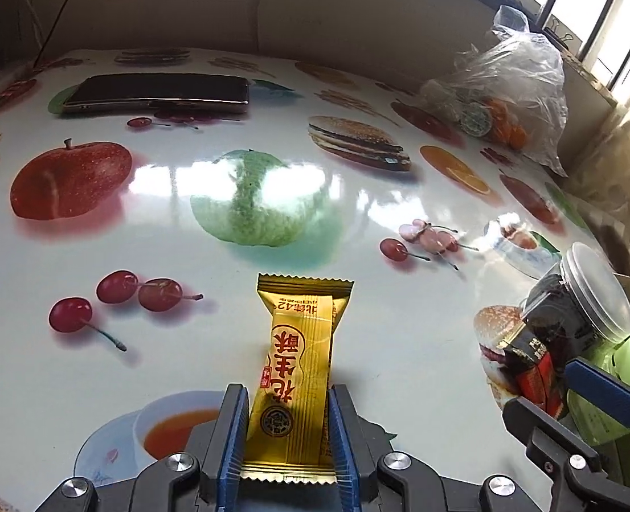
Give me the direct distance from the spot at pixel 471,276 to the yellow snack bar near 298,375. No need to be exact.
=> 151mm
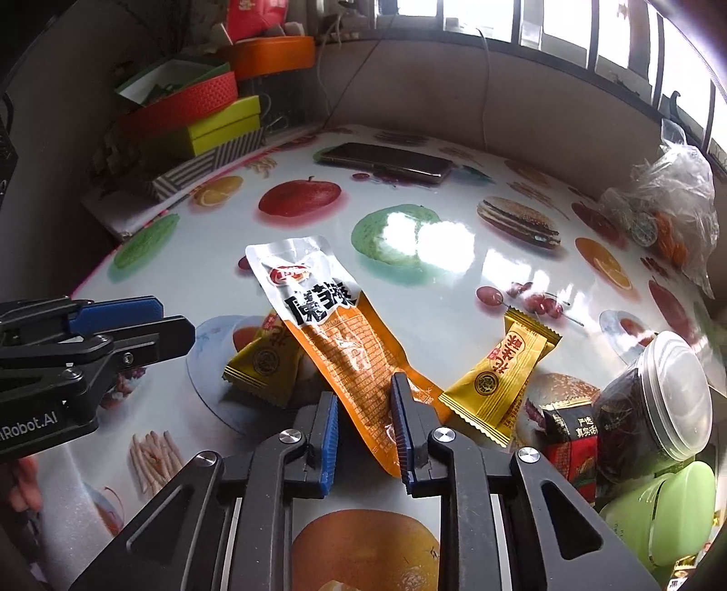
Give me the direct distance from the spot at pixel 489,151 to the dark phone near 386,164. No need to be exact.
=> 253mm
